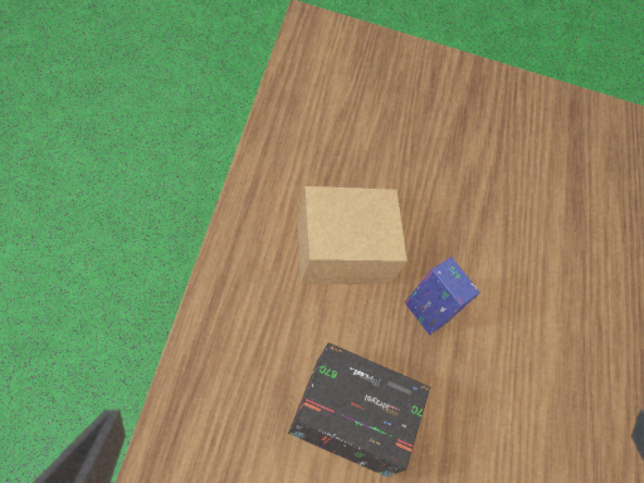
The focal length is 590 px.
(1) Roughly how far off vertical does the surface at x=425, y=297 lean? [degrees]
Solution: 0 deg
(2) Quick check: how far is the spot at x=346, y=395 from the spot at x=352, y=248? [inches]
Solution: 5 inches
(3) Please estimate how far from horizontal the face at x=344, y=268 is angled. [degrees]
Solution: 90 deg
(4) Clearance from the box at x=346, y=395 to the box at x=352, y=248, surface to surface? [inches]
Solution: 3 inches
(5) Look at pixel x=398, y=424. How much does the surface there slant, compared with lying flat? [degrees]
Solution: 0 deg
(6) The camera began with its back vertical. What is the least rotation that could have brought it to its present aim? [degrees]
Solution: 61 deg
